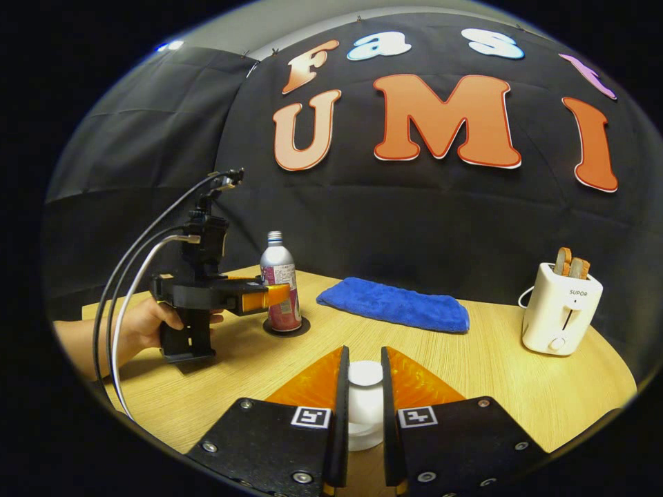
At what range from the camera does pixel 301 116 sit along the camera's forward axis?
66.4cm

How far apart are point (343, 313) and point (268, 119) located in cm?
89.8

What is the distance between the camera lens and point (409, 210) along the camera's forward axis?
1.699ft

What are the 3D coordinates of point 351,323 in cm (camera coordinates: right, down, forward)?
(3.9, 17.7, 43.3)

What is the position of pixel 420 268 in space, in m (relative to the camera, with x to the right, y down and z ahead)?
(0.230, 0.058, 0.538)

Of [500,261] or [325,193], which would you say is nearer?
[500,261]

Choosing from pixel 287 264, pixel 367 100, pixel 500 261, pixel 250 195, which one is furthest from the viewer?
pixel 250 195

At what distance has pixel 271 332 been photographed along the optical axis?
1.265 ft

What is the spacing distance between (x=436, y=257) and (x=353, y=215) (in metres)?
0.263

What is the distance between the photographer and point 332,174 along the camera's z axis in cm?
62.5

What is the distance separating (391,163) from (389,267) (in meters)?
0.320

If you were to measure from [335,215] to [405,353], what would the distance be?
46.7 cm

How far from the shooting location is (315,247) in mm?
713

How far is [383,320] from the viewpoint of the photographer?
0.439m

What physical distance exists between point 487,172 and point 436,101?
0.836ft

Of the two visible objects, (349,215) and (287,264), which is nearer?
(287,264)

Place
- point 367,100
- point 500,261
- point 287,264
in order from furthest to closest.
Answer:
point 367,100 > point 500,261 > point 287,264

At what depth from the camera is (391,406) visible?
0.238 feet

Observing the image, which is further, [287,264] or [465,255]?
[465,255]

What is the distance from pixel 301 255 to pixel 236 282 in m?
0.461

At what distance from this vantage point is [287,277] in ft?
1.160

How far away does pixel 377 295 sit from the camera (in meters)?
0.518

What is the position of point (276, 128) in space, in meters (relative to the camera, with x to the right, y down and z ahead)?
(-0.238, -0.537, 0.741)
